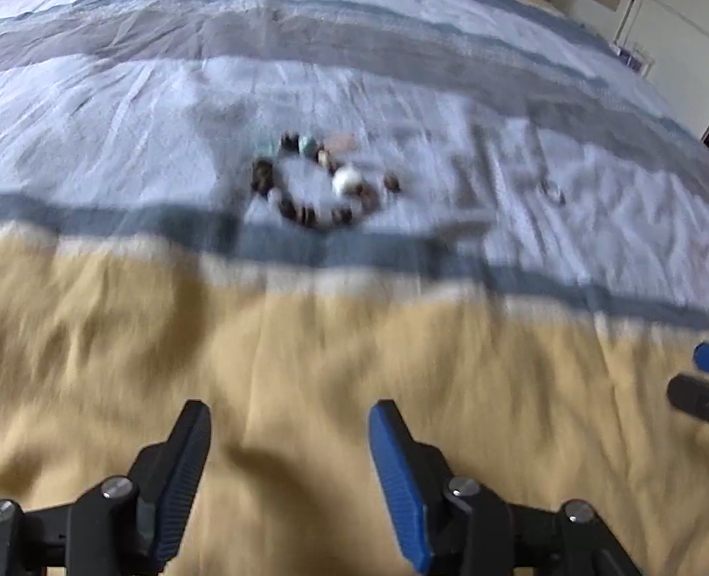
**Checking: how far is point (x=574, y=396) from point (x=253, y=455)? [centimeters] Roughly is fine.**
Best guess: 15 cm.

**For my depth test, please say which of point (x=383, y=247) and point (x=253, y=455) is the farther object.**
The more distant is point (x=383, y=247).

**By what amount is point (x=132, y=179) deeper than point (x=463, y=496)? [centimeters] Roughly is fine.**
Around 11 cm, I think.

**Tell me the distance from the camera to point (x=594, y=232). [centimeters] Roughly is fine.**
I'd say 27 cm.

**distance camera point (x=574, y=396)
[centimeters] Roughly is fine.**
Maybe 18 cm.

**From where this photo was taken, how far away is point (x=175, y=359)? [centimeters] Roughly is fine.**
Roughly 14 cm.

**What's the length of the vector from point (x=132, y=179) to point (x=383, y=247)? [centimeters] Roughly is fine.**
approx 13 cm

**How far is it from point (x=594, y=232) over to point (x=463, y=496)? [centimeters] Roughly is fine.**
I get 26 cm.

